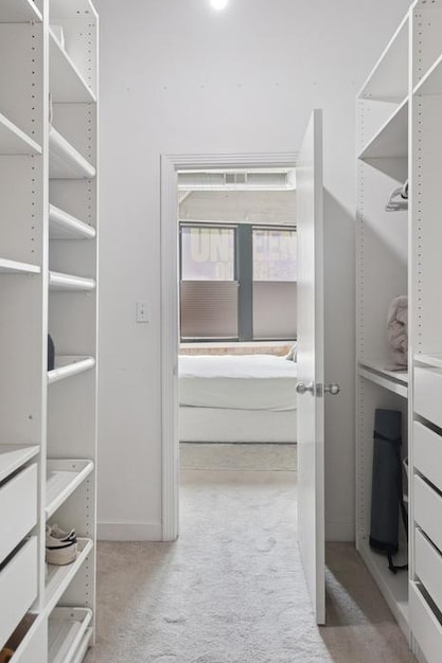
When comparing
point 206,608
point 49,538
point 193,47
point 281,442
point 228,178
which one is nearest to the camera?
point 49,538

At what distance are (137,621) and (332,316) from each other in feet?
5.18

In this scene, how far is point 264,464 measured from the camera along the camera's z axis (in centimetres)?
425

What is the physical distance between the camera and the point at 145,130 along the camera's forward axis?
115 inches

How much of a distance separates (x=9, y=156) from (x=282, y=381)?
337cm

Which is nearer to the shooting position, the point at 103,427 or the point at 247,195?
the point at 103,427

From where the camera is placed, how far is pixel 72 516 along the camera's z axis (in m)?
2.17

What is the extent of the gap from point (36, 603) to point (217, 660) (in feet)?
2.55

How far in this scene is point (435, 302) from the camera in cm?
200

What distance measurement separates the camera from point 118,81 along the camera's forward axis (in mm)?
2906

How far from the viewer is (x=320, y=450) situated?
2266 mm

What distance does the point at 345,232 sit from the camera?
2.92 meters

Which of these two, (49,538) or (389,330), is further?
(389,330)

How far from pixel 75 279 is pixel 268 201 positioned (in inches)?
209

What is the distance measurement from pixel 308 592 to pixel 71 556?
1024mm

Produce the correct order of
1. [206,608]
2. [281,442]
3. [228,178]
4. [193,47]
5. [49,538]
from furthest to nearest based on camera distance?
[228,178] → [281,442] → [193,47] → [206,608] → [49,538]

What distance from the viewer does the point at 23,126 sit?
150cm

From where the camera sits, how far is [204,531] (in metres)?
3.14

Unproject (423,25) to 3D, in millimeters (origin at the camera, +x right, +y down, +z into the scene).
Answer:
(692, -1044, 1956)

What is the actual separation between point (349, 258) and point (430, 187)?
37.9 inches

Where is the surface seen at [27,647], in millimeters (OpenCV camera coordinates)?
(-451, 731, 1440)

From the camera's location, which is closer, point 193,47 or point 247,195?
point 193,47

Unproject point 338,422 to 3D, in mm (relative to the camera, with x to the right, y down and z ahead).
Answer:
(580, 441, 2974)
